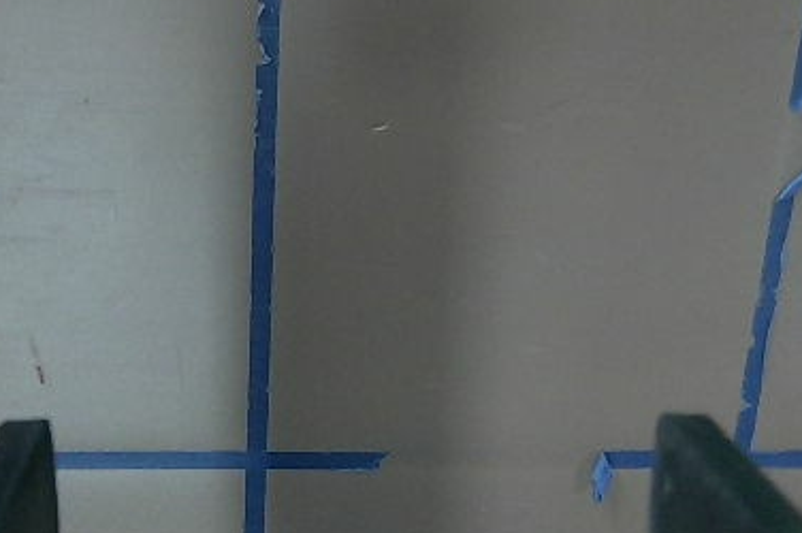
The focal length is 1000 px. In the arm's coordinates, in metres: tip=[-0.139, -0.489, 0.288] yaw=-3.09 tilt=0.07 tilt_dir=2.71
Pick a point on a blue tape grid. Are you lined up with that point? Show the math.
Blue tape grid: at (267, 120)
Spot straight below the gripper: (281, 135)
Offset right in the image ~ -0.006 m
Offset up in the image ~ 0.006 m
Image right, in the arm's axes = (cos(yaw), sin(yaw)) = (cos(-3.09), sin(-3.09)) = (-0.999, -0.052)
Image up, in the arm's axes = (-sin(yaw), cos(yaw)) = (0.052, -0.999)
Move = offset right * image right + offset up * image up = -0.006 * (-0.999, -0.052) + 0.006 * (0.052, -0.999) = (0.006, -0.006) m
New position = tip + move = (-0.139, -0.489) + (0.006, -0.006) = (-0.133, -0.495) m
Distance to move = sqrt(0.006**2 + (-0.006)**2) = 0.008 m
Lined up (within 0.02 m)? 0.008 < 0.02, so yes
